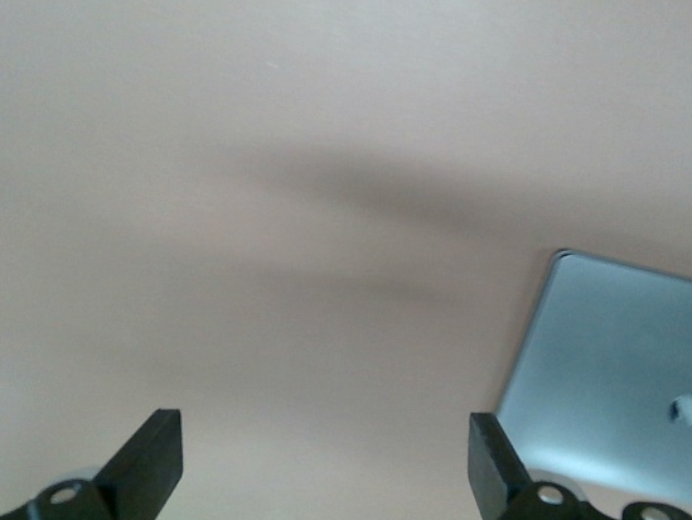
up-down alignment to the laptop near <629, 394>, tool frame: down: 9.8cm
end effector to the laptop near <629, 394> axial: 25.1cm
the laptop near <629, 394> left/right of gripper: right
